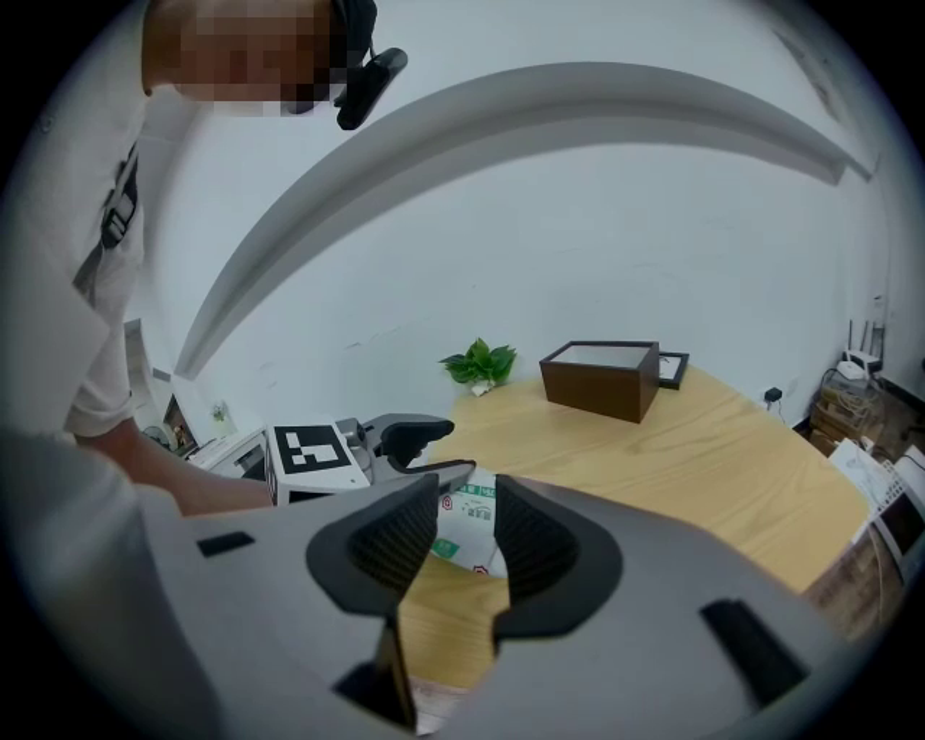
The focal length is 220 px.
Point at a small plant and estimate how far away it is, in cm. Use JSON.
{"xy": [483, 366], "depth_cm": 59.3}
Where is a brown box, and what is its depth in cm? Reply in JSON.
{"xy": [612, 379], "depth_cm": 32.2}
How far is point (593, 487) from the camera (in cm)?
24.1
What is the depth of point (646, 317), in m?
0.511
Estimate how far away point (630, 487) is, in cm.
21.6
